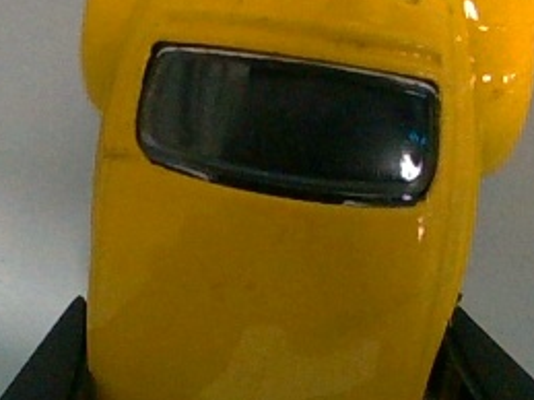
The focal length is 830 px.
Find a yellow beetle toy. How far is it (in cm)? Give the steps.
Location: (285, 304)
Edges: (102, 122), (475, 213)
Span in pixels = √((475 − 102)² + (213 − 122)²) = 384 px
Physical span ≈ 3.5 cm
Depth = focal length × physical span / span in pixels = 830 × 3.5 / 384 = 7.6 cm
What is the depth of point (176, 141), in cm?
7.3
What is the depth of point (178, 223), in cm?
7.5
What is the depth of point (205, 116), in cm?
7.3
